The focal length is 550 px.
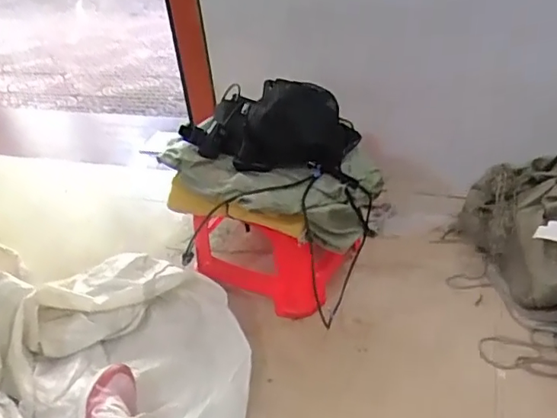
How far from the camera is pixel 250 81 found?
1321 mm

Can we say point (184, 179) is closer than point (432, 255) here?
Yes

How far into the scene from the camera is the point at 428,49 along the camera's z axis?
1117 millimetres

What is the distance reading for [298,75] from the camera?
132.5 centimetres

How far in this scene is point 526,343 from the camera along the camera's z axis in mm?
1044

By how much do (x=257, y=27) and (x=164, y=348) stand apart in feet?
2.254

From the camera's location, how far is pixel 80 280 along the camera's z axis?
119.4 cm

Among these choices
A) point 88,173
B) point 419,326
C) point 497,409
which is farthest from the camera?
point 88,173

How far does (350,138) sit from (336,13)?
23.7 centimetres

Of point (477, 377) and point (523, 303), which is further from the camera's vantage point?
point (523, 303)

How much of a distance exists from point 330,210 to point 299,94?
213 millimetres

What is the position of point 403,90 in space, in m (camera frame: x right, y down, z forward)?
(0.295, -0.279, 1.300)

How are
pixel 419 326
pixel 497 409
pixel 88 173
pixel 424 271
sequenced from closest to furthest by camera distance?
1. pixel 497 409
2. pixel 419 326
3. pixel 424 271
4. pixel 88 173

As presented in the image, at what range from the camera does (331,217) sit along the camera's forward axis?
988 mm

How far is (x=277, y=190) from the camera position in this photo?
951 mm

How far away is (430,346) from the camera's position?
1074 mm

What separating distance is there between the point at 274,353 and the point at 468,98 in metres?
0.811

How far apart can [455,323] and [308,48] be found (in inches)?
25.24

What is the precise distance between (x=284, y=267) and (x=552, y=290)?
1.686ft

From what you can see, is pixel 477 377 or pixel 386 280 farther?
pixel 386 280

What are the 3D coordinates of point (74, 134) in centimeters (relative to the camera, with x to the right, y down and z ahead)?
(-71.5, -26.0, 191.3)

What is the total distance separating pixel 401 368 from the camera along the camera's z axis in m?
1.037

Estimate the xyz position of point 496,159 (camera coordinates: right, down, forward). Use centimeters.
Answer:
(65.9, -15.1, 167.0)
